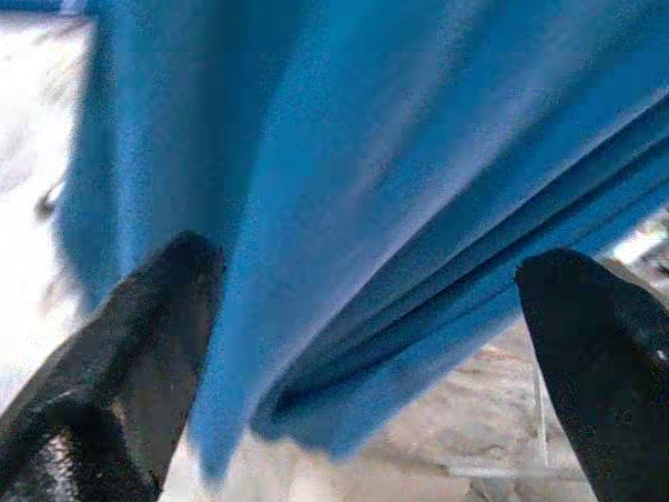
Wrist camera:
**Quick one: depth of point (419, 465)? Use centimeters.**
90.9

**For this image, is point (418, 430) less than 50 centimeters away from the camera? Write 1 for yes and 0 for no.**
0

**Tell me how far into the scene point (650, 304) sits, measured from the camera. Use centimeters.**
7.0

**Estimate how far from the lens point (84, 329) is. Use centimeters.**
6.4

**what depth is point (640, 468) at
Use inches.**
2.5

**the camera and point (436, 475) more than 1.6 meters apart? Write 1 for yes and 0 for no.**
0

